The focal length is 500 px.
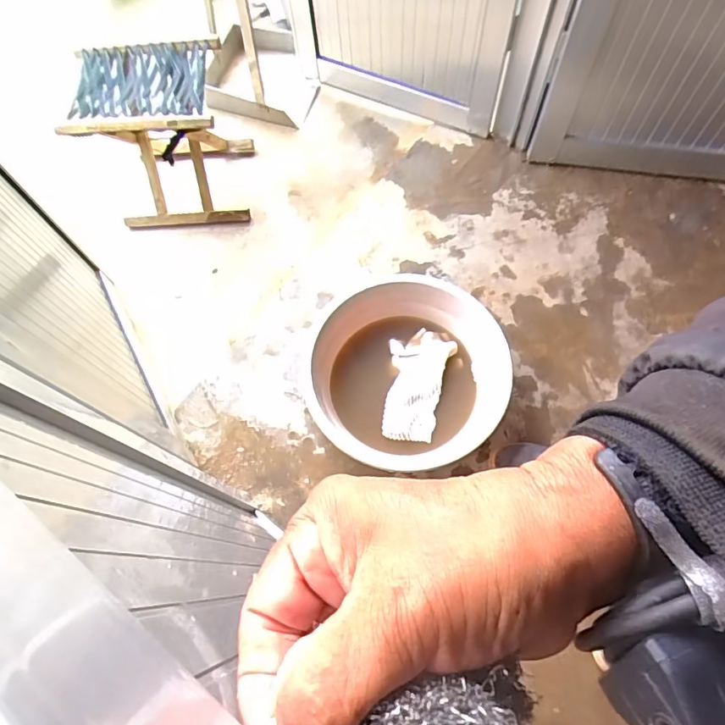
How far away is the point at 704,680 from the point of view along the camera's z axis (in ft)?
0.433

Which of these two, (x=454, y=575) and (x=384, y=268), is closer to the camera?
(x=454, y=575)

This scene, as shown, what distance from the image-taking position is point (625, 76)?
3.428 feet

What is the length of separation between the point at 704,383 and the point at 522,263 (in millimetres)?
1038

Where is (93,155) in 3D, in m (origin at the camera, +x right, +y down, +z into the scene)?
(-0.636, -0.490, 1.193)

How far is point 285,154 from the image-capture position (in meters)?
1.300

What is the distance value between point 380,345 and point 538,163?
65.7cm

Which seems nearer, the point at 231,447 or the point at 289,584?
the point at 289,584

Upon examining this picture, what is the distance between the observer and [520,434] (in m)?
0.992

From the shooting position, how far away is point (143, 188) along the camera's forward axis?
3.938 feet

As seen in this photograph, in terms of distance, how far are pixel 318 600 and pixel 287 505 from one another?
0.820 metres

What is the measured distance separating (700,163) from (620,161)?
6.97 inches

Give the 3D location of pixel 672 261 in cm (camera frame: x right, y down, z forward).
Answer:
(70.1, -22.8, 113.8)

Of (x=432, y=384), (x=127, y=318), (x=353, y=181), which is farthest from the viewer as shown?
(x=353, y=181)

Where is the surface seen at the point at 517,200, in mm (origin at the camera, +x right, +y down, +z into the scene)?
(373, -390, 1212)

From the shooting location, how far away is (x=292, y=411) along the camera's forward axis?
3.404 ft

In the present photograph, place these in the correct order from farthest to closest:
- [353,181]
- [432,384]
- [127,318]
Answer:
[353,181] → [127,318] → [432,384]

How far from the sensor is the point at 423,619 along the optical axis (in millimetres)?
129

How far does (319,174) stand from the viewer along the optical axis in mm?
1272

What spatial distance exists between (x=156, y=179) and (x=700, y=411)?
1.286 m

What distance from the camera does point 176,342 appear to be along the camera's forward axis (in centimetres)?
111.6

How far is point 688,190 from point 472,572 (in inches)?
55.51

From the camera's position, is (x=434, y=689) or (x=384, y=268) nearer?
(x=434, y=689)
